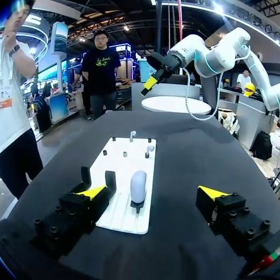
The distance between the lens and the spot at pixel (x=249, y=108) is 131.6 centimetres.
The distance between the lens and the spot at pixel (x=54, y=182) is 24.1 centimetres.
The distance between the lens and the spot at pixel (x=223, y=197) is 6.9 centimetres.
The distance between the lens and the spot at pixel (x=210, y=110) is 96.8 centimetres.
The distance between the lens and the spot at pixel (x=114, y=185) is 21.9 centimetres.
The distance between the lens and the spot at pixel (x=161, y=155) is 33.3 centimetres.
